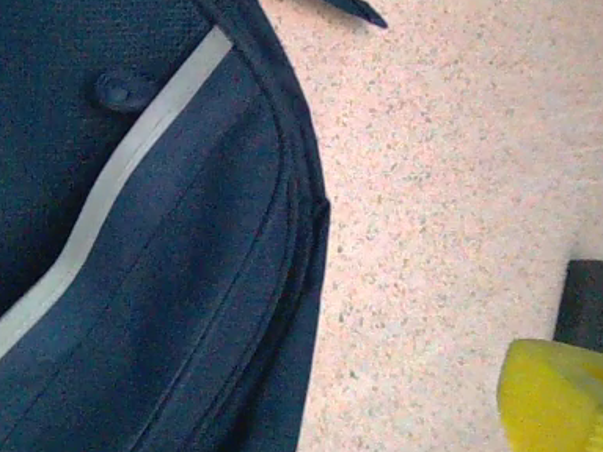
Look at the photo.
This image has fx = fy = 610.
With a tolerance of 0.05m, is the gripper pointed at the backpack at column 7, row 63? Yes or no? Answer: No.
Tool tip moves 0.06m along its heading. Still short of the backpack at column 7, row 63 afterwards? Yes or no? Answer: Yes.
